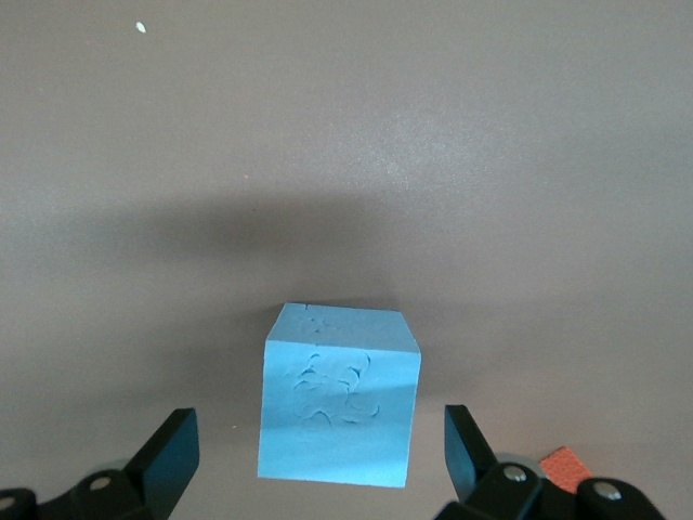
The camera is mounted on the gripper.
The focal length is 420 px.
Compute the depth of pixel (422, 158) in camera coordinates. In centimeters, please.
It's about 20.7 cm away.
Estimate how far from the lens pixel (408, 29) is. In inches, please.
The depth is 7.8 in.
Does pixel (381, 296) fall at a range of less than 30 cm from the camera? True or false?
true
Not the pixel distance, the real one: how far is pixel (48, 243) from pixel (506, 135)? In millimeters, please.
approx 234 mm
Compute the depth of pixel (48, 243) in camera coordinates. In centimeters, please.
The depth is 20.8 cm.
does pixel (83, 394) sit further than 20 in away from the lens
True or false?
false
